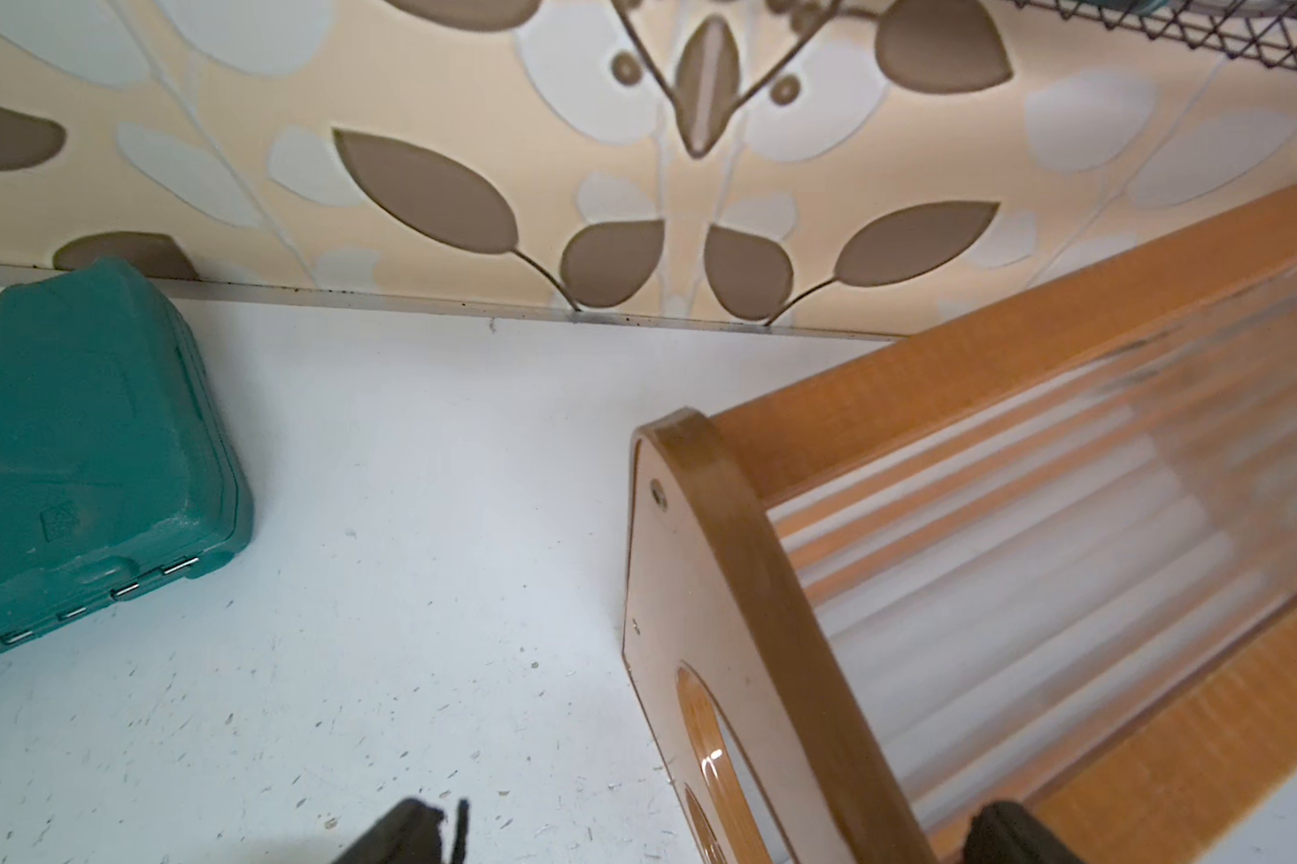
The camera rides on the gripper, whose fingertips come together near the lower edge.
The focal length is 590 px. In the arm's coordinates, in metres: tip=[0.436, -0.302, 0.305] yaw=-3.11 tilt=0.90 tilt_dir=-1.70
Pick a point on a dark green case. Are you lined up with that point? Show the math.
Dark green case: at (53, 483)
Going straight down, the gripper lands at: (618, 791)
Gap right in the picture ≈ -0.309 m
Gap up in the picture ≈ 0.143 m
Picture right, in the arm's axes = (cos(yaw), sin(yaw)) = (cos(-3.11), sin(-3.11)) = (-1.000, -0.032)
Picture up, in the arm's axes = (-sin(yaw), cos(yaw)) = (0.032, -1.000)
Move = gap right · picture right + gap up · picture up = -0.309 · (-1.000, -0.032) + 0.143 · (0.032, -1.000) = (0.314, -0.133) m
Target = tip + move = (0.436, -0.302) + (0.314, -0.133) = (0.750, -0.435) m
Distance to move = √(0.314² + (-0.133)²) = 0.341 m
Lined up (within 0.02 m)? 0.341 ≥ 0.02, so no
